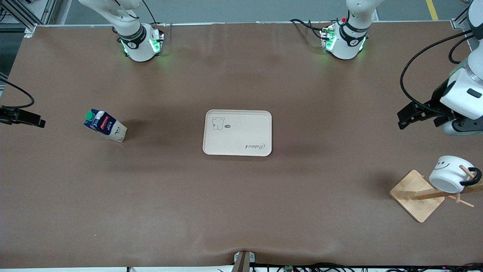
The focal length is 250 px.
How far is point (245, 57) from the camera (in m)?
1.276
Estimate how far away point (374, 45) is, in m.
1.292
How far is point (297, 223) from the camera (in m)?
0.996
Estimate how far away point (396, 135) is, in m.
1.122
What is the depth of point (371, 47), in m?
1.286
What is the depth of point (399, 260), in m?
0.942
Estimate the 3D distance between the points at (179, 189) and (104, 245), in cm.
35.2
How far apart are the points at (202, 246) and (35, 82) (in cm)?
116.5
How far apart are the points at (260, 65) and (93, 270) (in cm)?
113.4
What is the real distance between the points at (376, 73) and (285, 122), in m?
0.532
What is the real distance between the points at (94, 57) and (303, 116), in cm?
111.5
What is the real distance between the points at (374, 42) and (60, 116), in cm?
160.3
